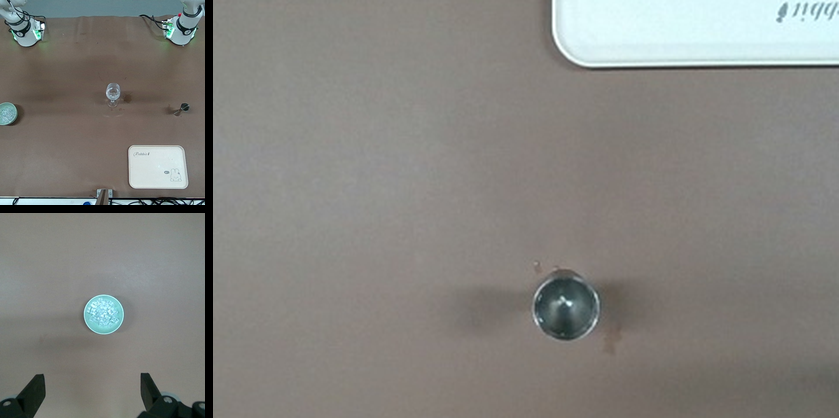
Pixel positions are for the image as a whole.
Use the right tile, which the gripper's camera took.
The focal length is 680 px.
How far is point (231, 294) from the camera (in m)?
0.609
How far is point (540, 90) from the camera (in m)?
0.582
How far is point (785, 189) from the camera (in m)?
0.586
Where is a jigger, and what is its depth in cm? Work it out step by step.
Location: (563, 306)
Endpoints: (533, 305), (600, 305)
Apparent size = 600 - 533 = 67 px
True size ≈ 5.6 cm
Distance from the camera = focal length * true size / apparent size = 680 * 5.6 / 67 = 56.8 cm
